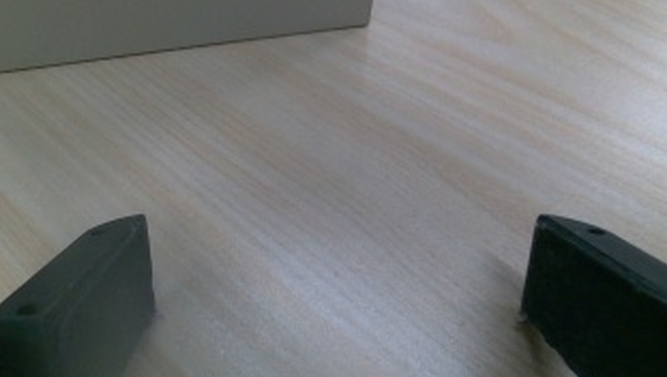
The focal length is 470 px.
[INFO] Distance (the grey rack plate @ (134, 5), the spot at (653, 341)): 14.2 centimetres
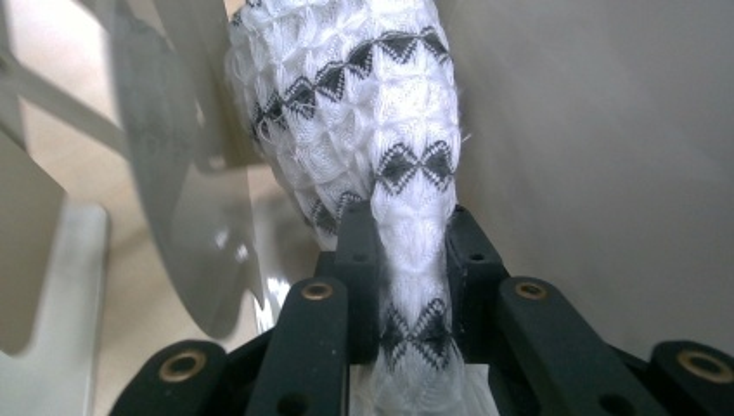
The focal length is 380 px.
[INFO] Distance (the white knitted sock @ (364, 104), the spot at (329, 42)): 1.9 centimetres
